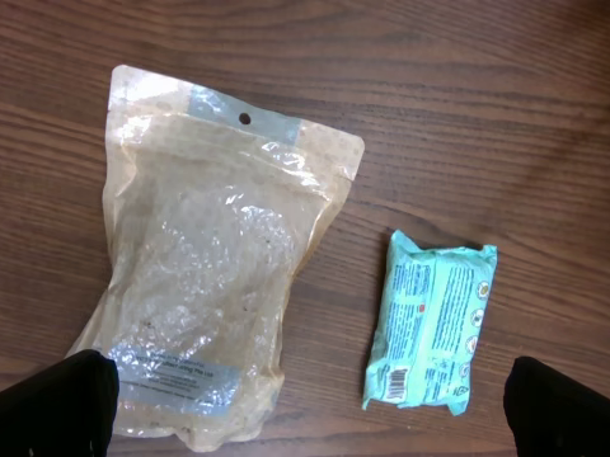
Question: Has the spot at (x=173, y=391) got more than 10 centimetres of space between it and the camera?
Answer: yes

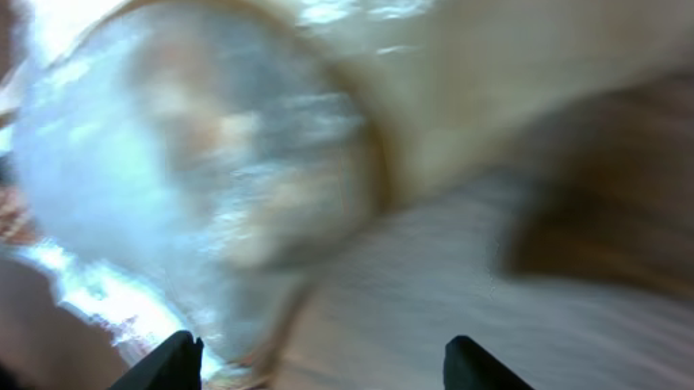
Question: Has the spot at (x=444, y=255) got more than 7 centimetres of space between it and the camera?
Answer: yes

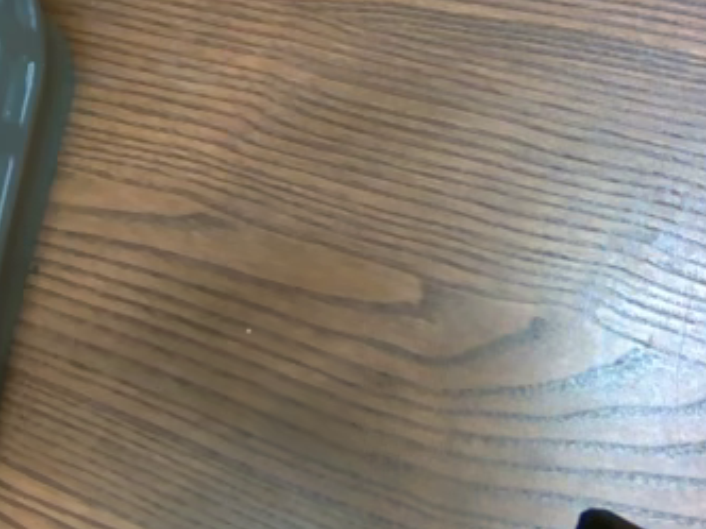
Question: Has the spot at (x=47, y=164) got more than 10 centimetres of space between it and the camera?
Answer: yes

